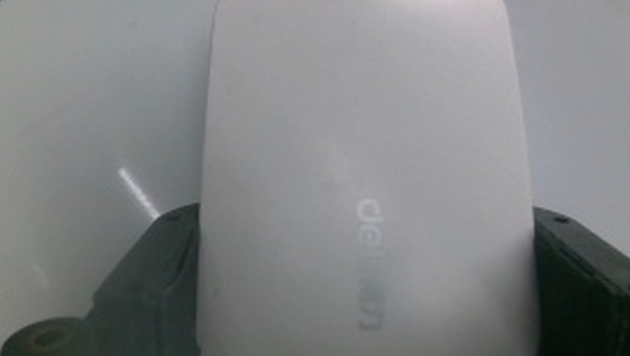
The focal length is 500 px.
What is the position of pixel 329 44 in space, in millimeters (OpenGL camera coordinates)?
(3, 25, -94)

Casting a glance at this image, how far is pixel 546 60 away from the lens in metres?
0.14

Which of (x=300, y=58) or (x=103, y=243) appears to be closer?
(x=300, y=58)

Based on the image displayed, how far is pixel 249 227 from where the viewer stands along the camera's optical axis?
0.08 m

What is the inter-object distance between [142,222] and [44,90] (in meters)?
0.04

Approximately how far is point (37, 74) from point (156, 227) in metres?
0.07

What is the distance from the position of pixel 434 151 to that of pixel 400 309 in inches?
1.10

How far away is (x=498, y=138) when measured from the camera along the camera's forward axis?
0.09 meters

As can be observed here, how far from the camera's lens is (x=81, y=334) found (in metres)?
0.06

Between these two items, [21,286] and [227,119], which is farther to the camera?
[21,286]

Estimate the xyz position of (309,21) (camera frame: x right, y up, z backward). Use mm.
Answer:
(-1, 30, -96)

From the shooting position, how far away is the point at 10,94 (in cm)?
12.2

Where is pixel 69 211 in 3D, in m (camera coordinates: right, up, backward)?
(-0.057, -0.008, -0.115)

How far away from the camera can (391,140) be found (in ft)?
0.29

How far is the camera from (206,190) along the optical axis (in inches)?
3.43

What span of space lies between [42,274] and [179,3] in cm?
7.4

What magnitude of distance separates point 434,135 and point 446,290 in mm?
27

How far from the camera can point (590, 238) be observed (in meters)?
0.08

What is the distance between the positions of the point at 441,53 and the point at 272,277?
0.169 feet

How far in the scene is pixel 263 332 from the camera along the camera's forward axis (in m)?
0.08
